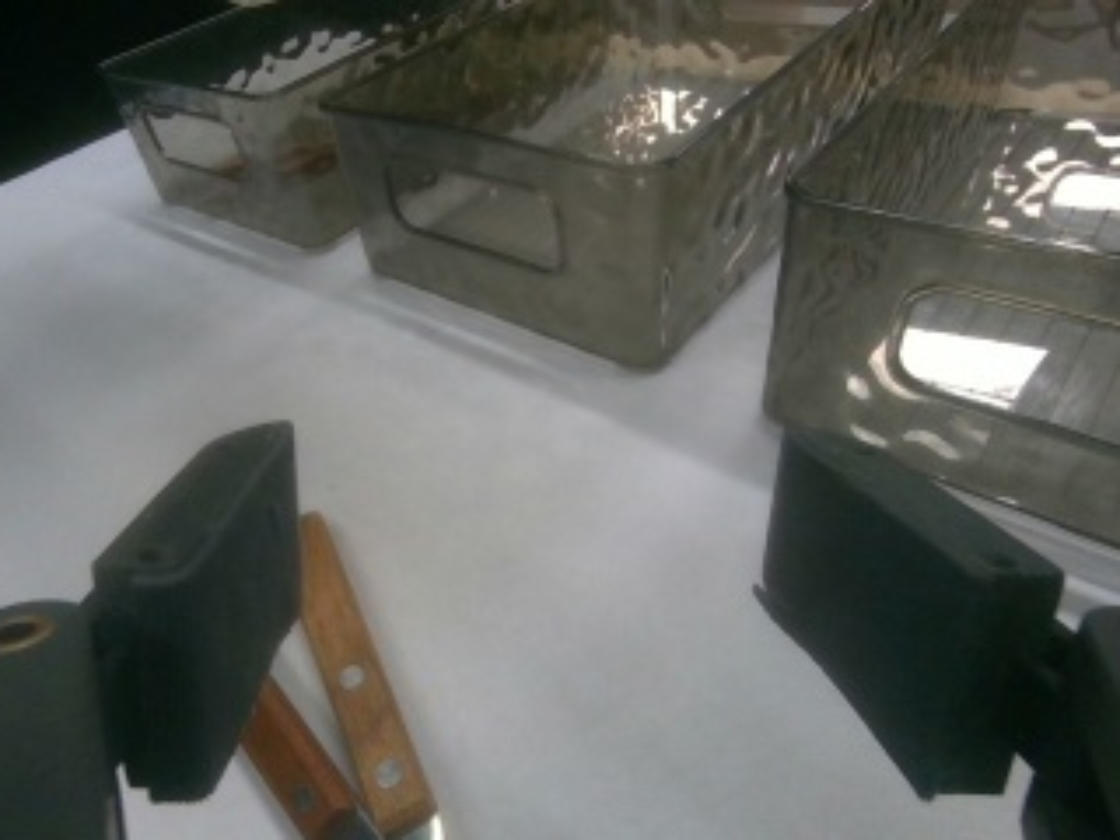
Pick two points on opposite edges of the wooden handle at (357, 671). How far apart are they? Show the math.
Real size ≈ 1.3 cm
Opposite edges: (326, 684), (378, 664)
Apparent size = √((378 − 326)² + (684 − 664)²) = 56 px
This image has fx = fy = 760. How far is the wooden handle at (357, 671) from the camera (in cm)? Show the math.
Distance from the camera = focal length × real size / apparent size = 760 × 1.3 / 56 = 17.6 cm
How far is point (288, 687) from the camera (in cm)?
19.6
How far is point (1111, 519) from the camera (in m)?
0.182
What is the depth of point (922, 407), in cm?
19.9
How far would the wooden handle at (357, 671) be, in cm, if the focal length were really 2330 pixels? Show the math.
Distance from the camera = focal length × real size / apparent size = 2330 × 1.3 / 56 = 54.1 cm
